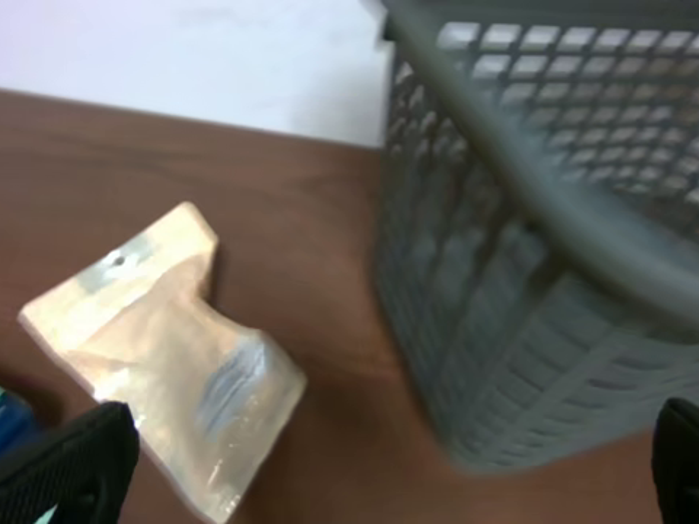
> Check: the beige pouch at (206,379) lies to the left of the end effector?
Yes.
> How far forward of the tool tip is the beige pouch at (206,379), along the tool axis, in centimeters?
~19.2 cm.
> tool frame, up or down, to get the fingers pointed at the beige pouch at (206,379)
Down.
